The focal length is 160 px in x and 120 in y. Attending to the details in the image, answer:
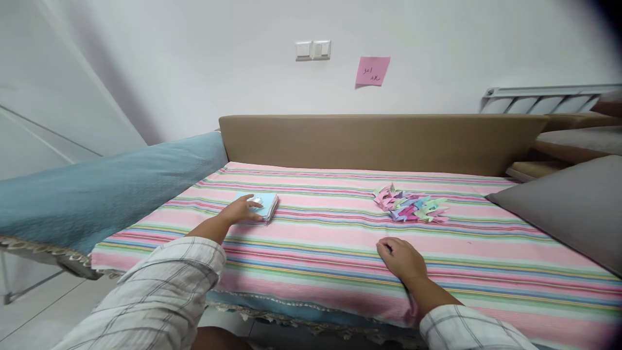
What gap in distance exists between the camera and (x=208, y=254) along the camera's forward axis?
0.255m

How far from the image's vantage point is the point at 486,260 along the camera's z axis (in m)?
0.378

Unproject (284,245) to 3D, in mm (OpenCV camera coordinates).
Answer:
(-54, 240, 405)

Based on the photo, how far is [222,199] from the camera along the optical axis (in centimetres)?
60.7

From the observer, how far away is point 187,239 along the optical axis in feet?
0.861

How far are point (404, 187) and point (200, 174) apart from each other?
938 mm

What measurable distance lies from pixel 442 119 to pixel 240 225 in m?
1.101

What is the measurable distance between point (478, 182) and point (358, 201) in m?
0.620

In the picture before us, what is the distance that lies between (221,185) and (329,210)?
51.8 cm

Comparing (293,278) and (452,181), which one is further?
(452,181)

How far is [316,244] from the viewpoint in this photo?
408mm

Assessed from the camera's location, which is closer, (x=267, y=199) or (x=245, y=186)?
(x=267, y=199)

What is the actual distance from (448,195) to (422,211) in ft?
0.779

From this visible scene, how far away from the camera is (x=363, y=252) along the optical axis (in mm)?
389

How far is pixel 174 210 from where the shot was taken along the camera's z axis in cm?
53.9

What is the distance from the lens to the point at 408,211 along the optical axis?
1.578ft

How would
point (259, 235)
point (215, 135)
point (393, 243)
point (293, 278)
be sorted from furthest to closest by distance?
point (215, 135), point (259, 235), point (393, 243), point (293, 278)

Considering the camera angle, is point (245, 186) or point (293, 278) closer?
point (293, 278)

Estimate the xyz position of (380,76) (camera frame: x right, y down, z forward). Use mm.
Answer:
(373, -651, 772)

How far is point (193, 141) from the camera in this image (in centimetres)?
82.8

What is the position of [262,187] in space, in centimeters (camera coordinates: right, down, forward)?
(-19.3, 7.0, 70.7)

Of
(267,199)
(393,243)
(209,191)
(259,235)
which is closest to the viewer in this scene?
(393,243)

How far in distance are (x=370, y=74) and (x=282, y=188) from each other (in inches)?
33.85
